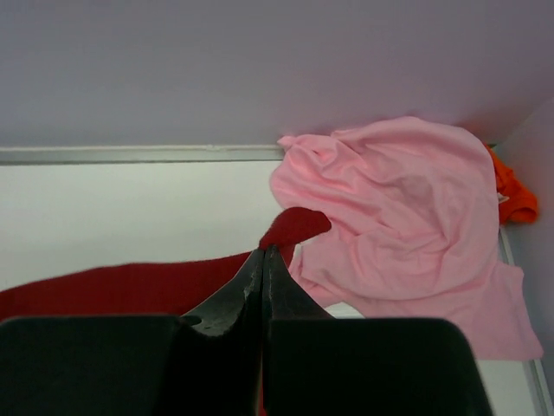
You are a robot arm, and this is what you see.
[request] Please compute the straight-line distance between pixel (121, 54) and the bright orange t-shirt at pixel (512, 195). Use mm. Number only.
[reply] 653
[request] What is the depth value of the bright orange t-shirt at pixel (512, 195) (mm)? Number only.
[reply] 585
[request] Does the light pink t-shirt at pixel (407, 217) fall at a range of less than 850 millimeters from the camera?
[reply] yes
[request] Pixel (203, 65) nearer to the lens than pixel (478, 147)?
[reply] yes
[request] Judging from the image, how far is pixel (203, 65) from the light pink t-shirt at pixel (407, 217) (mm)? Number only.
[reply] 403
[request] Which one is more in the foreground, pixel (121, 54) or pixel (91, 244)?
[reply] pixel (121, 54)
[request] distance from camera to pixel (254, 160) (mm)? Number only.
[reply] 643
